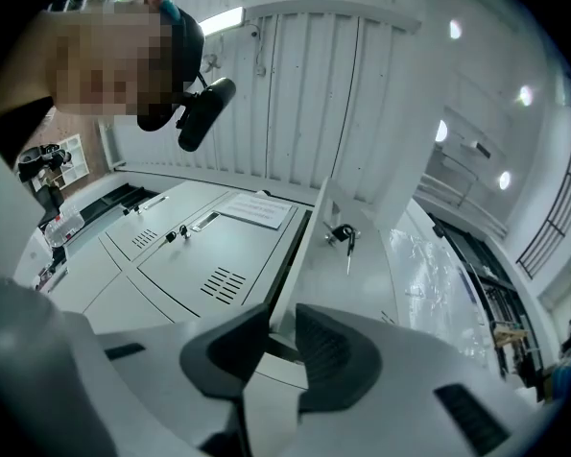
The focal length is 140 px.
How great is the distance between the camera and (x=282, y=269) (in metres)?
0.296

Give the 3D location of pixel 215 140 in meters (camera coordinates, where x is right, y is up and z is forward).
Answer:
(-0.878, 1.121, 1.566)

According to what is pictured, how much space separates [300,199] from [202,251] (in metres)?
1.273

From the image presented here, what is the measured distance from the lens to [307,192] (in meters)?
1.539

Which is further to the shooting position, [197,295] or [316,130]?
[316,130]

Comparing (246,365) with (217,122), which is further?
(217,122)

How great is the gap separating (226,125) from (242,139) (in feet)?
0.921

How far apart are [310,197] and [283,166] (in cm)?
46.1

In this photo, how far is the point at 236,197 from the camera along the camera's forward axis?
0.524 m

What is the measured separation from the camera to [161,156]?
193.8cm

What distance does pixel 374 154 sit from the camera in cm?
118.0

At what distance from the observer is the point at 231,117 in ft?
4.427

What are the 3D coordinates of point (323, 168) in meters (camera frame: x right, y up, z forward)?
(0.400, 0.624, 1.423)

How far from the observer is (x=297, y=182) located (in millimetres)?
1603

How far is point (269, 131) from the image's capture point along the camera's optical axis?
4.430ft

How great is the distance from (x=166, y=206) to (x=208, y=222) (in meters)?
0.224

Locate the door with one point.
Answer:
(359, 278)

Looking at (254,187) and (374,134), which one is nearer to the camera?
(374,134)
